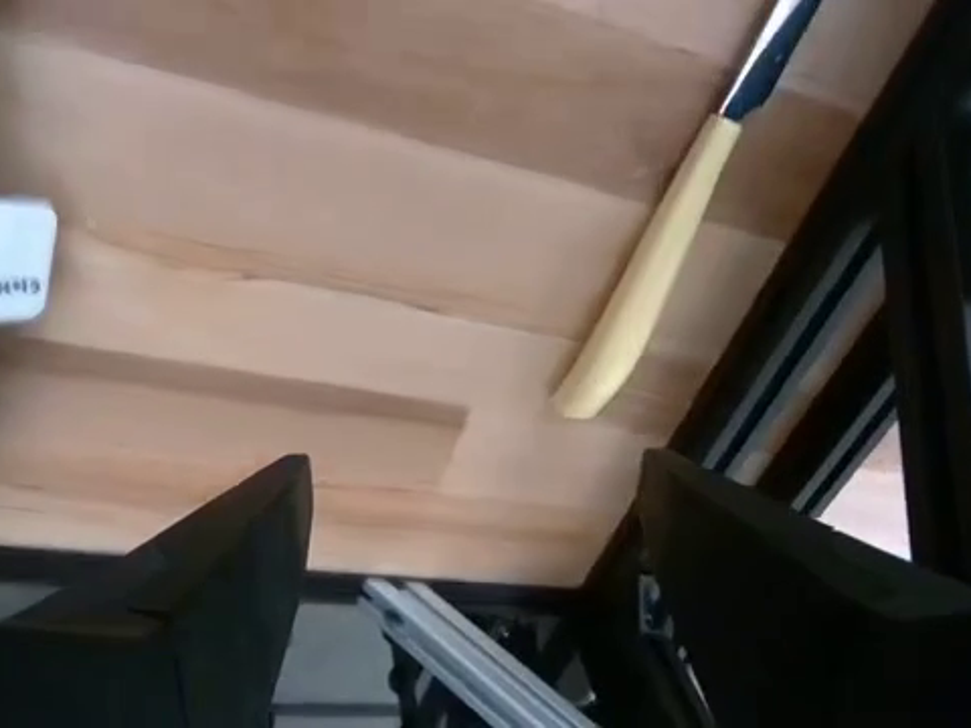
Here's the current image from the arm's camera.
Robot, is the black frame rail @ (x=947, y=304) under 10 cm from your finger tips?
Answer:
no
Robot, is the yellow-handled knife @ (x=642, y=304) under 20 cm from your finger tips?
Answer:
yes
